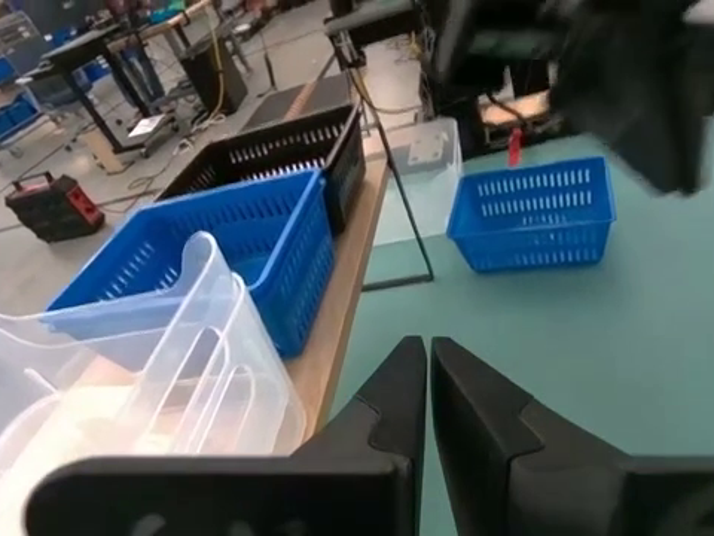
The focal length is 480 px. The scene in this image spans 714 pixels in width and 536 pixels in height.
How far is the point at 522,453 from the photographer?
57 millimetres

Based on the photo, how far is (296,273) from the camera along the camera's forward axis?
27.3 cm

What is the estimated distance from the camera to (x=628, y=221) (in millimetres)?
469

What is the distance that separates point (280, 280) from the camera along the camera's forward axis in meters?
0.251

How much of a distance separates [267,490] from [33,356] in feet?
0.943

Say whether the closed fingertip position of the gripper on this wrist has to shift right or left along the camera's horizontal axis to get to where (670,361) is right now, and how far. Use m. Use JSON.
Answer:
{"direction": "right", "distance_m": 0.220}

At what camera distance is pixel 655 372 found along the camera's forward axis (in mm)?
345

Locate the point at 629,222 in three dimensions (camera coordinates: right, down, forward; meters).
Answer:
(0.275, -0.046, 0.468)

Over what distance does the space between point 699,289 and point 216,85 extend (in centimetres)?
451.8

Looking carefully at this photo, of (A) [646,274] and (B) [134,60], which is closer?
(A) [646,274]

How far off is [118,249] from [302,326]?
149 mm

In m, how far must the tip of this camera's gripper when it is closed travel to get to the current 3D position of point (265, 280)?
0.141

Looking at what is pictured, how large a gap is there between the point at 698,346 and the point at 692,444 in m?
0.083

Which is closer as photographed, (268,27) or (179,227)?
(179,227)

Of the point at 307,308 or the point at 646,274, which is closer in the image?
the point at 307,308

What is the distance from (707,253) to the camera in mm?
406

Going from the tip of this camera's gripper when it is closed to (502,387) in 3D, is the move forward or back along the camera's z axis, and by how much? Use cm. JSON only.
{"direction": "back", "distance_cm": 3.2}

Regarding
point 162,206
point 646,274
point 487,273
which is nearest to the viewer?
point 162,206

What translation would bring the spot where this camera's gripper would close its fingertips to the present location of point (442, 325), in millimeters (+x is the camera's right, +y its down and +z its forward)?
(66, 35, 349)

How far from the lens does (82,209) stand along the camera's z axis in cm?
322.7

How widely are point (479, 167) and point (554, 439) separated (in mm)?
619

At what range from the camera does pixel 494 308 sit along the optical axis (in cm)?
44.9

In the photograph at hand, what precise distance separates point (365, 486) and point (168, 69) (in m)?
5.201

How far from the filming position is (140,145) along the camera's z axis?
13.316 feet

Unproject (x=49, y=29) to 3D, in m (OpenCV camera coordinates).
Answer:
(-2.357, -1.836, 3.822)

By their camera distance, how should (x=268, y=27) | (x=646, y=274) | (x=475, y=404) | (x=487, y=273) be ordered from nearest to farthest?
(x=475, y=404) < (x=646, y=274) < (x=487, y=273) < (x=268, y=27)

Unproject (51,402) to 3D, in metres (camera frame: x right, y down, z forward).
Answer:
(-0.172, 0.076, 0.279)
